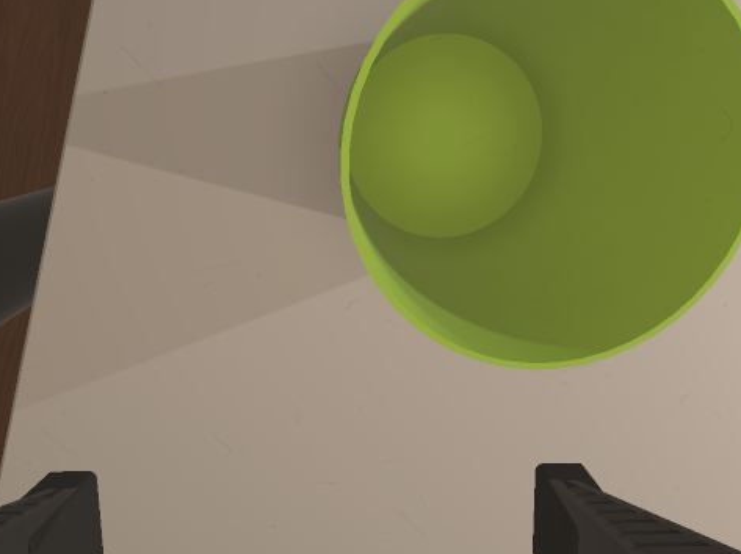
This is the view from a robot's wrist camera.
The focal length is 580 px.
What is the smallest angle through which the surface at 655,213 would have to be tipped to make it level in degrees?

90

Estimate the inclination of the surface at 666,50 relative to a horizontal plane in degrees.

90

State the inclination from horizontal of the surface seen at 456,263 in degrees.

88

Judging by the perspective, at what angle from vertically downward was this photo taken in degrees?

16

